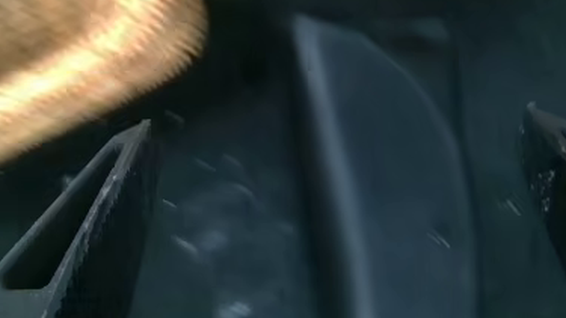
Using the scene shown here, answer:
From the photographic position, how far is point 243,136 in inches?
8.35

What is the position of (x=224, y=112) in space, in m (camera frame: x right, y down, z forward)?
(-0.025, -0.020, 0.211)

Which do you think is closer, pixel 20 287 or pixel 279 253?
pixel 20 287

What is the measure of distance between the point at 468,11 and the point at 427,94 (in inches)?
1.57

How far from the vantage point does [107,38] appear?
142mm

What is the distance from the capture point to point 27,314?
0.234ft

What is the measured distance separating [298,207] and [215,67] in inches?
2.78

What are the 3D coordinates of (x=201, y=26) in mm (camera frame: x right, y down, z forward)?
(-35, -57, 208)

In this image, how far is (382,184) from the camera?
21.3 centimetres

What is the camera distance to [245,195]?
0.214 metres

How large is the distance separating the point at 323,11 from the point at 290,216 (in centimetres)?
9.0

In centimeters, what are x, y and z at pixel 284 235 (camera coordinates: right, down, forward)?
(0.1, 3.4, 21.5)

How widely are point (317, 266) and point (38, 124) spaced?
5.08 inches

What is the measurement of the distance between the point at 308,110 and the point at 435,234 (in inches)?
3.09

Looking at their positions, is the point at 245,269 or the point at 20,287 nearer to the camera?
the point at 20,287

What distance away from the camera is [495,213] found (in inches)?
8.43

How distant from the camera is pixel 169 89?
0.211m

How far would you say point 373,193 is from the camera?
21.3cm

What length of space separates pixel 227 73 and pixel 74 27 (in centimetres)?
6.6

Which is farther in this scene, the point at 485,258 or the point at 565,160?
the point at 485,258

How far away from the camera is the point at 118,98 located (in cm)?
21.0
